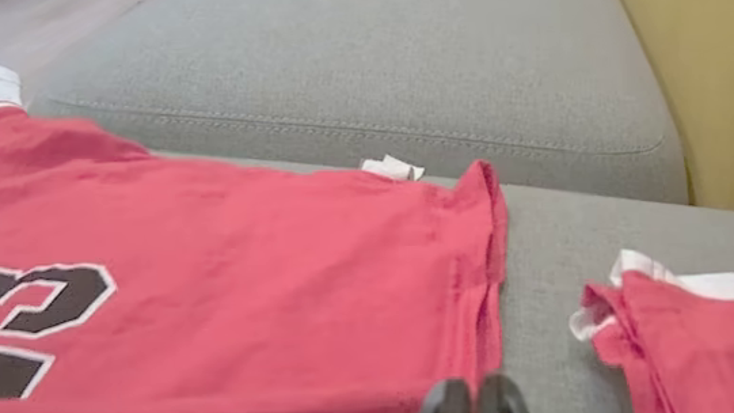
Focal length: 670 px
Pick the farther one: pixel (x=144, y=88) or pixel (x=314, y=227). Pixel (x=144, y=88)
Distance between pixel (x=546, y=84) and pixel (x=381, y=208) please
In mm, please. 296 mm
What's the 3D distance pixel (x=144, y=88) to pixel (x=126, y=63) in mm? 43 mm
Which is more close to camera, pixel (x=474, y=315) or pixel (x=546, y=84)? Pixel (x=474, y=315)
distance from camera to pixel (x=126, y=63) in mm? 605 mm
